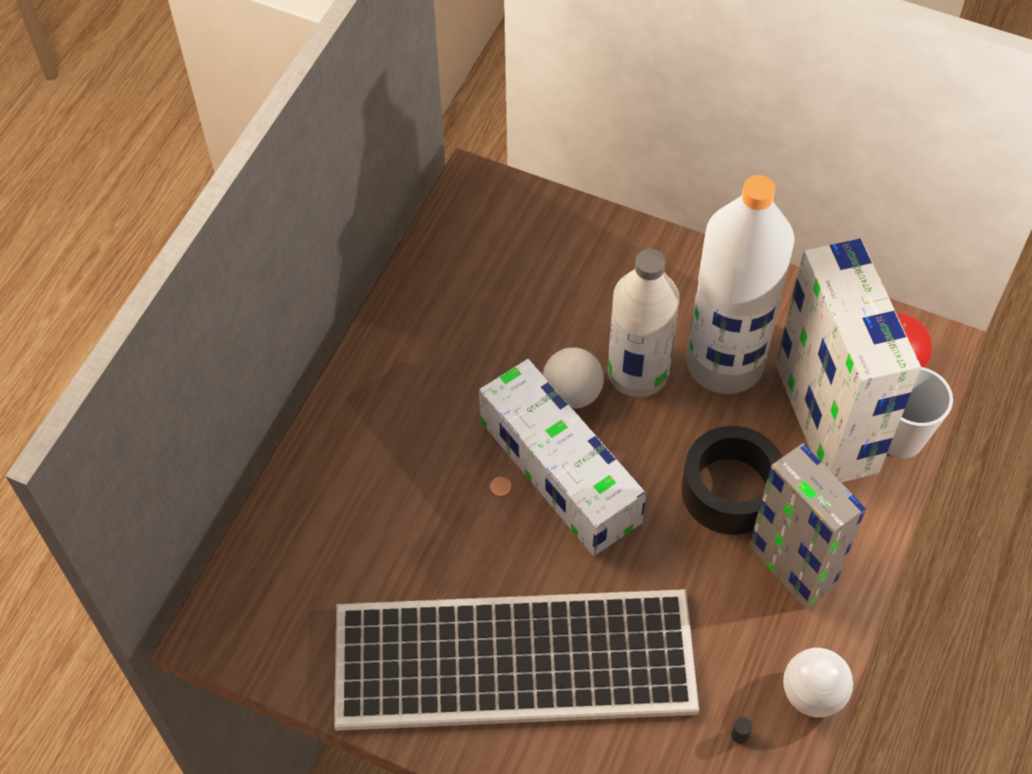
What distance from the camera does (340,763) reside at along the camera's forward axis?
2458 millimetres

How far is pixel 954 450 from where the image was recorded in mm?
2733

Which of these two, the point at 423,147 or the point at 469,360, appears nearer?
the point at 469,360

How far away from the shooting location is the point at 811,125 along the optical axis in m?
1.911

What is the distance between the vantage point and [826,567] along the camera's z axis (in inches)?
61.63

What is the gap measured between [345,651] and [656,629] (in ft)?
1.028

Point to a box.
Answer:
(845, 359)

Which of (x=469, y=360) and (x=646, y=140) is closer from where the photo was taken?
(x=469, y=360)

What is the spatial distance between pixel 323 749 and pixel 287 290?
1036mm

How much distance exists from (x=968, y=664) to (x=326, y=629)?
1.296 m

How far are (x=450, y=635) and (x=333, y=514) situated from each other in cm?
19.4

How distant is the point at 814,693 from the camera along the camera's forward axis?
153.1cm

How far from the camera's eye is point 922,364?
68.39 inches

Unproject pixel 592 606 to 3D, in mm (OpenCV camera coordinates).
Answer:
(77, 223, 1623)

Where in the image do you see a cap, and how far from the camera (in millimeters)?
(741,730), 1543 millimeters

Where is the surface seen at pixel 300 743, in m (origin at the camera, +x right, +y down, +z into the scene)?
(-0.316, 0.523, 2.346)

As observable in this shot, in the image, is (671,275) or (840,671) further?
(671,275)

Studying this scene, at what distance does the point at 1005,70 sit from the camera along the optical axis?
67.56 inches

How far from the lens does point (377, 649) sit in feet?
5.252
